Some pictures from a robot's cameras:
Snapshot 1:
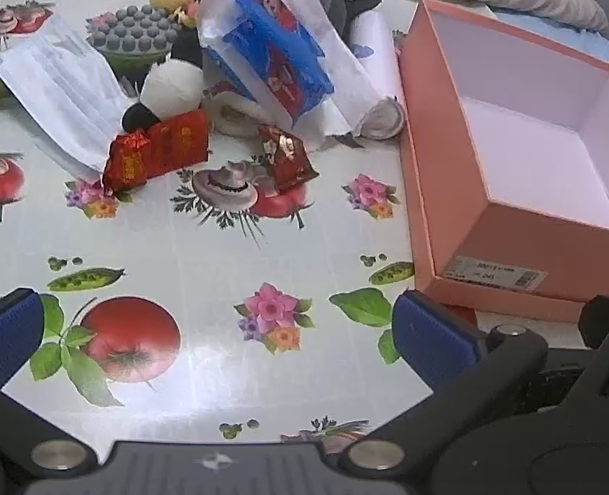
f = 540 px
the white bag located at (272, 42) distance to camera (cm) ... 46.9
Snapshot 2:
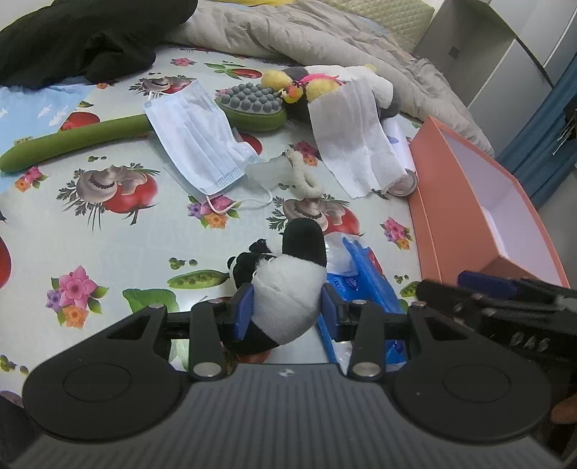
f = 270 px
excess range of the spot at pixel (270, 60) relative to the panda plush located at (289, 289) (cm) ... 48.2
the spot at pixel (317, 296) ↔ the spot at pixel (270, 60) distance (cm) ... 68.6
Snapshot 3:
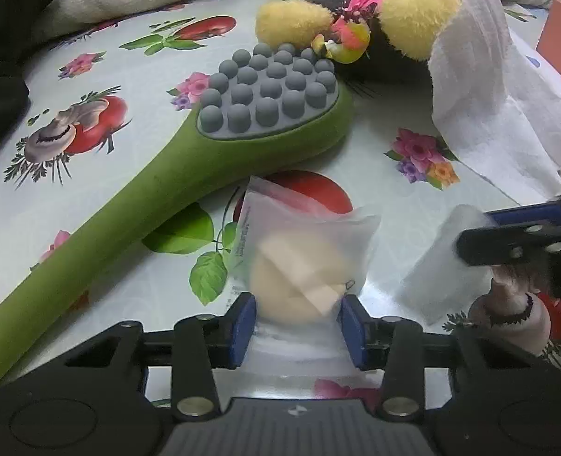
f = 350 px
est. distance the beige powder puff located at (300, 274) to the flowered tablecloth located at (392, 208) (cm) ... 8.2
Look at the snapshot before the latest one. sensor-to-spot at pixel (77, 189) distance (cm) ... 23.4
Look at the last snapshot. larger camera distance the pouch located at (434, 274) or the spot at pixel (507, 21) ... spot at pixel (507, 21)
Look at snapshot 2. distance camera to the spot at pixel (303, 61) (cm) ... 60.5
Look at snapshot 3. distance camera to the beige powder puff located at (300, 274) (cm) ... 15.9
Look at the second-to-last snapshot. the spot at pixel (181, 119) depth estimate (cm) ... 31.8
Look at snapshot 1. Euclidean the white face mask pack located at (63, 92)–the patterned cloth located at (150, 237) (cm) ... 17.0
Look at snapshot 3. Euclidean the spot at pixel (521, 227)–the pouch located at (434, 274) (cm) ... 5.2
